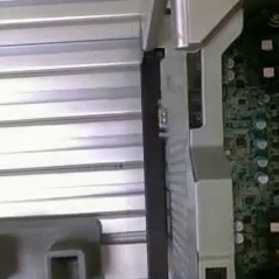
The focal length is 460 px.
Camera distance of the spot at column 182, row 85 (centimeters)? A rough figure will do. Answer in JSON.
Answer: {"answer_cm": 23}
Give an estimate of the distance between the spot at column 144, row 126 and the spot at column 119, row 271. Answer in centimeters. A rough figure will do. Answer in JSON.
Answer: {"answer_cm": 12}
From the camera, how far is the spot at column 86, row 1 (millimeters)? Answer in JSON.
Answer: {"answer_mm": 381}
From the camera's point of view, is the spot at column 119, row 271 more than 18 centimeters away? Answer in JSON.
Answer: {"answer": true}
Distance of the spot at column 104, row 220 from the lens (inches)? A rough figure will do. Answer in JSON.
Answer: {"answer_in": 15}
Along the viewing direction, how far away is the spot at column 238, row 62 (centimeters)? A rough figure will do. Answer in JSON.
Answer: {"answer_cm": 37}
